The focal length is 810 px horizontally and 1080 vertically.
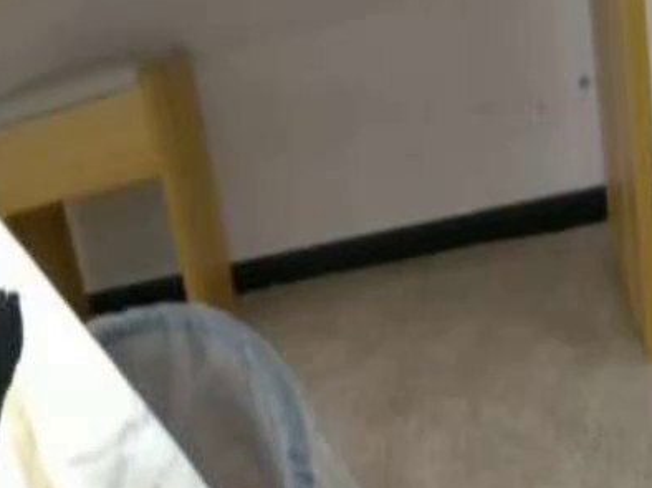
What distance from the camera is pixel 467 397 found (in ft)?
3.556

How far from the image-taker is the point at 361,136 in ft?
5.063

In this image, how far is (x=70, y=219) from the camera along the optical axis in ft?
5.511

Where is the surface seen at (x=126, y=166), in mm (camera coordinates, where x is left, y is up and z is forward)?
(344, 98, 1386)

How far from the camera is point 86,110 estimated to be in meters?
1.371

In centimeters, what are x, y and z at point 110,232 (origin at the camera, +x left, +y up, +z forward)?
(45.1, 1.5, 167.1)

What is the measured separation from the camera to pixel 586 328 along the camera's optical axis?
1.157 m

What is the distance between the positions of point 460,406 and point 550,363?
13.6cm

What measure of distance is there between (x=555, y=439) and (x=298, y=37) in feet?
2.648

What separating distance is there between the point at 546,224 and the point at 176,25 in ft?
2.468

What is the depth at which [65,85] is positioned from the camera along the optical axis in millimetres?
1406

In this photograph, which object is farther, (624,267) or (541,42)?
(541,42)

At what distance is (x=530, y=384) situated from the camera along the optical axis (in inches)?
42.38

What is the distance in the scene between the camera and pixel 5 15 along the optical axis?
1625mm

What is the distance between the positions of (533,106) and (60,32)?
3.017 ft

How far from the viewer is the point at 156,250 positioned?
1660 millimetres

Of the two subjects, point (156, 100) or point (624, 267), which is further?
point (156, 100)

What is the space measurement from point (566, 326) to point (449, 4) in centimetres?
51.6

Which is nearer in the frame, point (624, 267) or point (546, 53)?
point (624, 267)

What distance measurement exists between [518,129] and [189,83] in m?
0.619

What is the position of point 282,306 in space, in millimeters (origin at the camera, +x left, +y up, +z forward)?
(84, -92, 1514)
